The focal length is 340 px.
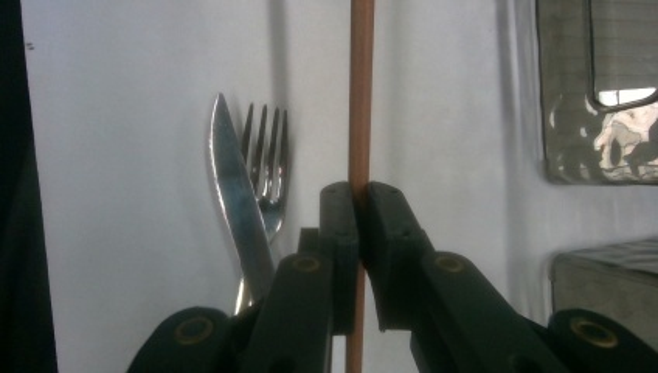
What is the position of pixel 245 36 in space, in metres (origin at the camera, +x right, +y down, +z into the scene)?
(-0.038, -0.069, 0.154)

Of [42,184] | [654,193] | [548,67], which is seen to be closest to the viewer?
[42,184]

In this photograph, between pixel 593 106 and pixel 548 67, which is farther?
pixel 548 67

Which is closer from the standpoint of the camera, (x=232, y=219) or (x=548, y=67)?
(x=232, y=219)

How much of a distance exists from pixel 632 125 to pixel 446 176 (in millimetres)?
76

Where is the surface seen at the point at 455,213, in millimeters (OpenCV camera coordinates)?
(66, 14, 176)

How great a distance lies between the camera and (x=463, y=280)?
0.06m

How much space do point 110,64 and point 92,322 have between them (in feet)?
0.36

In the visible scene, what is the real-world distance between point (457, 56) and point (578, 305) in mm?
139

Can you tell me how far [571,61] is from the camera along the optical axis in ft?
0.53

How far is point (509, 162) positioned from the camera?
0.596 feet

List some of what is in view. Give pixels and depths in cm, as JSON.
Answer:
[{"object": "knife", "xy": [236, 210], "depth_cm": 14.4}, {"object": "stick", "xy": [359, 94], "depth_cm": 8.6}]

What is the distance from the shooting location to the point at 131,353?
146 millimetres

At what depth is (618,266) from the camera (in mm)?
153

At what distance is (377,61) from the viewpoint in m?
0.17

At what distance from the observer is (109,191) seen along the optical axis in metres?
0.14

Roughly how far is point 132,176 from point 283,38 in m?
0.09

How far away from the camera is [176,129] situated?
0.15 meters
